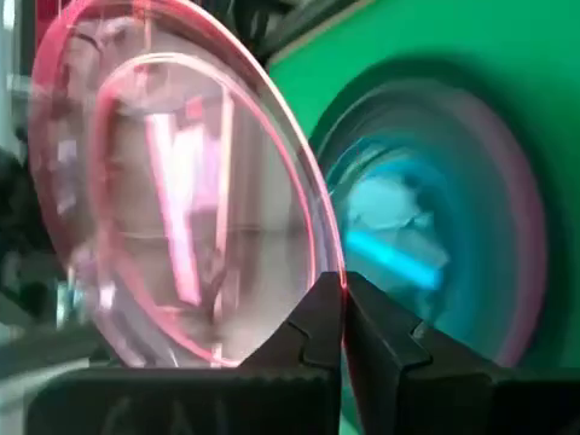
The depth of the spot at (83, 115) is 16.2 centimetres.
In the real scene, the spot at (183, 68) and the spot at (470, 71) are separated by 15.2 centimetres, point to point.
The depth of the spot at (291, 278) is 13.4 centimetres.
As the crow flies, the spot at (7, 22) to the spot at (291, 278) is 452.2 centimetres.
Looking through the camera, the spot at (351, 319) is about 8.6 centimetres away.
